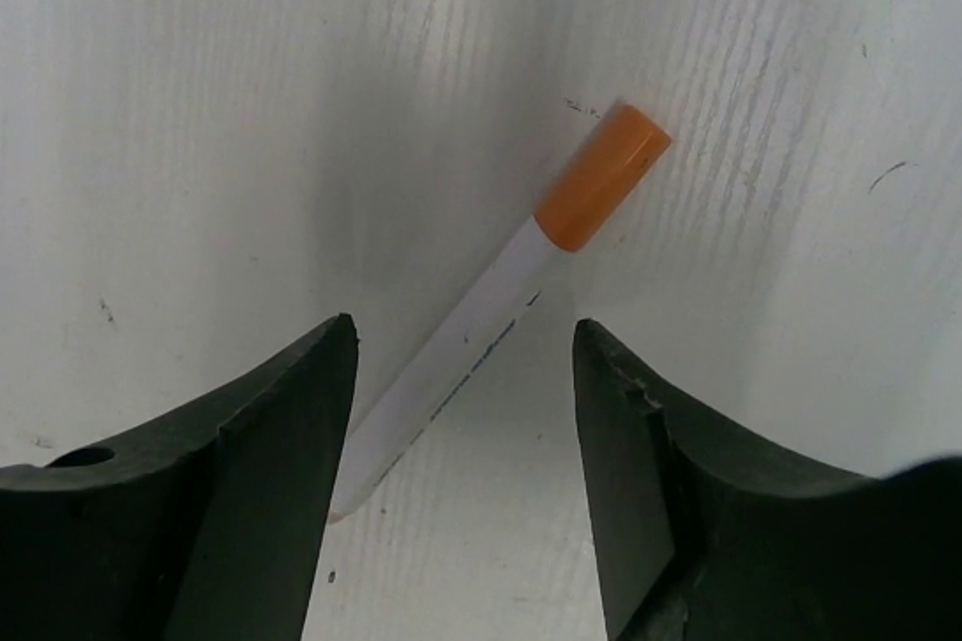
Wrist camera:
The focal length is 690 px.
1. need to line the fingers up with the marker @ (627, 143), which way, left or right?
right
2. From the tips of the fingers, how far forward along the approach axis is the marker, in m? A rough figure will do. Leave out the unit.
0.02
